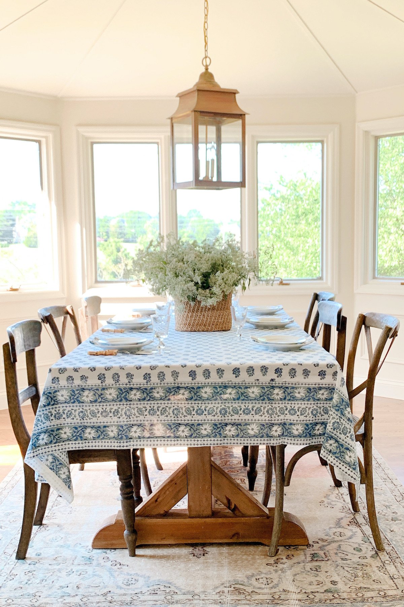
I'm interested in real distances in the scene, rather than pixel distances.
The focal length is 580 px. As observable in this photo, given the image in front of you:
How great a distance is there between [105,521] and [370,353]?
1311mm

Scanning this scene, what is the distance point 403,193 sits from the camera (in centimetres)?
474

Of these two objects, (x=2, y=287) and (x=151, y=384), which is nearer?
(x=151, y=384)

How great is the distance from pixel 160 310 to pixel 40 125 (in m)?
2.51

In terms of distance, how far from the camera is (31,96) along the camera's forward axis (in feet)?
15.1

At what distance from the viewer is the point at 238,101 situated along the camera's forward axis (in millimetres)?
4812

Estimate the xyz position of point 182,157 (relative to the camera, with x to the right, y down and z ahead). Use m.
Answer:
(-0.09, -0.69, 2.76)

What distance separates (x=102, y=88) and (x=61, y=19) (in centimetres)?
91

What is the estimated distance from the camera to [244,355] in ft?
7.23

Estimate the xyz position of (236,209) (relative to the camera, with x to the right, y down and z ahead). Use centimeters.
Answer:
(30, -80, 497)

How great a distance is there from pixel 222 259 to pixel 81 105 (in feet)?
8.88

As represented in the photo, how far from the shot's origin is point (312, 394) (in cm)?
208

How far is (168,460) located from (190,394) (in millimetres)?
1503

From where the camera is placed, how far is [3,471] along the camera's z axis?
10.7ft

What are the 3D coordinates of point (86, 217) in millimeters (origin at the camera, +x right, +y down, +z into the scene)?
(-973, -724, 4875)

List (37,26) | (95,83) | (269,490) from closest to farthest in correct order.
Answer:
(269,490) → (37,26) → (95,83)

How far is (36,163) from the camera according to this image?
15.7 ft

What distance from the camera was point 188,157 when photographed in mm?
2693

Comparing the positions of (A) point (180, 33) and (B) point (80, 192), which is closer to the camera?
(A) point (180, 33)

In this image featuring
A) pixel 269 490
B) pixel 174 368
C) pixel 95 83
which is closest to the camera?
pixel 174 368

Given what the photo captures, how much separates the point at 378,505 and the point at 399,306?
2284 mm

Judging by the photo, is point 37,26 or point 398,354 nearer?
point 37,26

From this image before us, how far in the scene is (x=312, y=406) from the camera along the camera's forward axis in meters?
2.09
